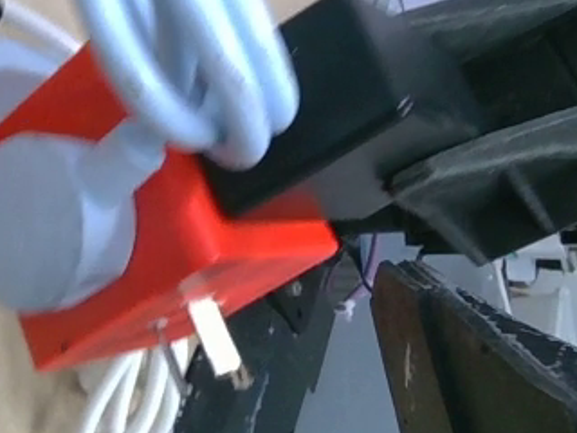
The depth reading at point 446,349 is 13 cm.
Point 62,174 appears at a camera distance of 14 cm.
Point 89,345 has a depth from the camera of 17 cm.
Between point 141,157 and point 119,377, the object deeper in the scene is point 119,377.
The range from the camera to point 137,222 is 15 cm.
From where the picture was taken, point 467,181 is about 19 cm away.
